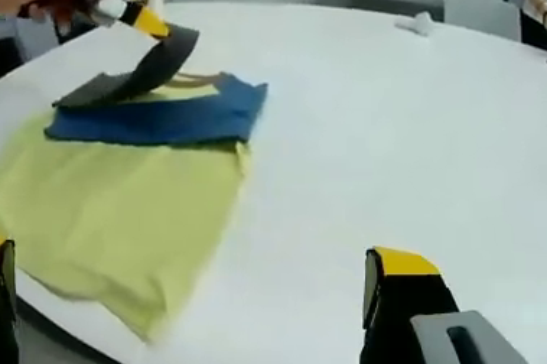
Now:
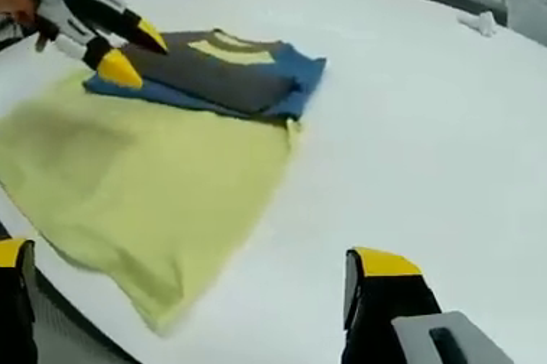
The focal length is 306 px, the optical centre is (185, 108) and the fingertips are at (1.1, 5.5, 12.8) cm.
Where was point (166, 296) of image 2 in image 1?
[152, 312]
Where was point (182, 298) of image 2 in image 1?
[166, 312]
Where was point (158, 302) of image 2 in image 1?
[145, 317]
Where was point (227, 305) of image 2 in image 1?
[207, 312]
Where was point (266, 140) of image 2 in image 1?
[219, 166]
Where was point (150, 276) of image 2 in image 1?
[135, 297]
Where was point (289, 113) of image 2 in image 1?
[237, 138]
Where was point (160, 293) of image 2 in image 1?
[146, 310]
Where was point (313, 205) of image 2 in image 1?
[270, 219]
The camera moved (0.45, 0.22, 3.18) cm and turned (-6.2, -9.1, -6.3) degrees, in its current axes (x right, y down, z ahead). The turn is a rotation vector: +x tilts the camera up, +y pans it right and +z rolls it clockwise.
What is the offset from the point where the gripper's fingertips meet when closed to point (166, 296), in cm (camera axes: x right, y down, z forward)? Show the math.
In image 1: (152, 312)
Lens distortion: too large to triangulate
Estimated depth ≈ 17.2 cm
Right of the camera ≈ -1.2 cm
Down from the camera ≈ 12.3 cm
From the fingertips = (right, down, depth) − fingertips = (-1.2, 12.3, 17.2) − (1.1, 5.5, 12.8) = (-2.3, 6.8, 4.4) cm
Between the fingers? no
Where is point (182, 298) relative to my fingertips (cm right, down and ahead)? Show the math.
In image 1: (166, 312)
Lens distortion: too large to triangulate
Estimated depth ≈ 16.9 cm
Right of the camera ≈ -0.2 cm
Down from the camera ≈ 12.2 cm
From the fingertips = (right, down, depth) − fingertips = (-0.2, 12.2, 16.9) − (1.1, 5.5, 12.8) = (-1.3, 6.7, 4.1) cm
Between the fingers? no
